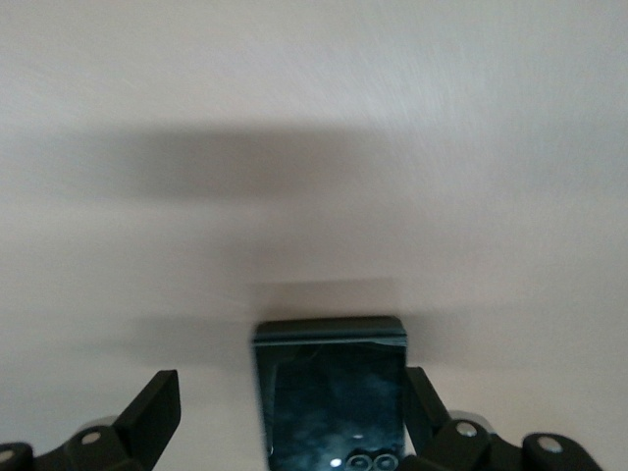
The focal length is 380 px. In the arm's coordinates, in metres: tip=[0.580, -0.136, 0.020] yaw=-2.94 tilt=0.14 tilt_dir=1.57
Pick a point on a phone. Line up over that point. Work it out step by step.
Phone: at (330, 373)
Spot straight below the gripper: (293, 360)
Offset right in the picture ≈ 0.017 m
Offset up in the picture ≈ -0.007 m
Picture right, in the arm's axes = (cos(yaw), sin(yaw)) = (cos(-2.94), sin(-2.94)) = (-0.980, -0.200)
Picture up, in the arm's axes = (-sin(yaw), cos(yaw)) = (0.200, -0.980)
Move = offset right × picture right + offset up × picture up = 0.017 × (-0.980, -0.200) + (-0.007) × (0.200, -0.980) = (-0.018, 0.003) m
Goal = tip + move = (0.580, -0.136) + (-0.018, 0.003) = (0.562, -0.133) m
Length of the move = √((-0.018)² + 0.003²) = 0.018 m
Lined up already (within 0.02 m)? 0.018 < 0.02, so yes
